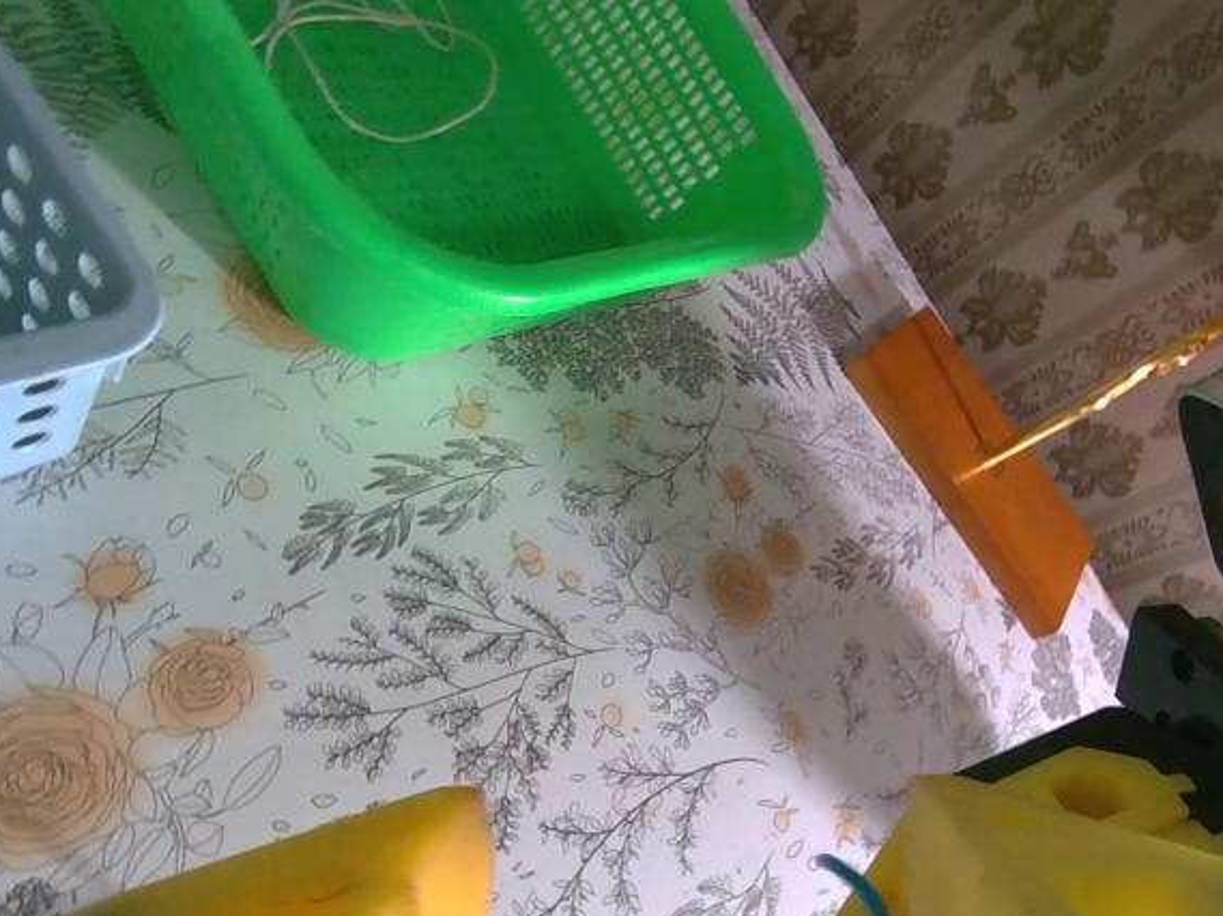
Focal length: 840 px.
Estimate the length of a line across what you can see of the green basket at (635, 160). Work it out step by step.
Real span ≈ 24.9 cm
Edges: (209, 179), (819, 179)
Span in pixels = 819 - 209 = 610 px
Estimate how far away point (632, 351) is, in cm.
40.8
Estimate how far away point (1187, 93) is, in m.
0.556
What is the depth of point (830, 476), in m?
0.467
